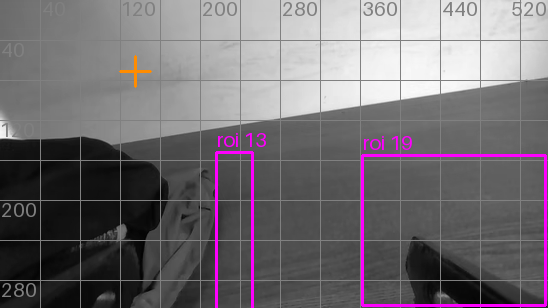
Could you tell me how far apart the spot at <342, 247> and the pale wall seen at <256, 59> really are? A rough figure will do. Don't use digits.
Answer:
Four hundred six millimetres.
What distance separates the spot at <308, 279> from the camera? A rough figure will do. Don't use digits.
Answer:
Two hundred seventy-two millimetres.
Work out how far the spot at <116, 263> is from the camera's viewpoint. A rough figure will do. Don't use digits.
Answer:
Eighty-two millimetres.
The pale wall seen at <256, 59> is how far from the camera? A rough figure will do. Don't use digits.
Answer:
Five hundred sixty millimetres.
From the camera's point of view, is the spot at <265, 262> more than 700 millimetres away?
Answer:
No.
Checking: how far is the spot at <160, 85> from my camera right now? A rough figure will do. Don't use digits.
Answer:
Five hundred seventy-three millimetres.
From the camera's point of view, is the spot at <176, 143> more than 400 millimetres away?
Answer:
Yes.
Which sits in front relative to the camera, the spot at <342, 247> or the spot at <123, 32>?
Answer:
The spot at <342, 247>.
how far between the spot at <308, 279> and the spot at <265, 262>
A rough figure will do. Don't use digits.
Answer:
Fifty-one millimetres.
